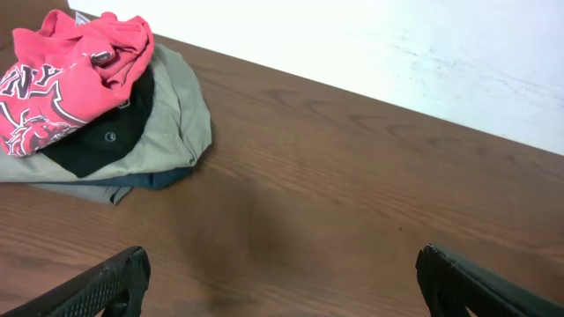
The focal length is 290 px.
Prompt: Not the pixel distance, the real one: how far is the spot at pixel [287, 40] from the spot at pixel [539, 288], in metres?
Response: 0.681

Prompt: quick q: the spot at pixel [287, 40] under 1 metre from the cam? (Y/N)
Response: Y

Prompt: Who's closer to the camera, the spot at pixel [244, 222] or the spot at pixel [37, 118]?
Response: spot at pixel [37, 118]

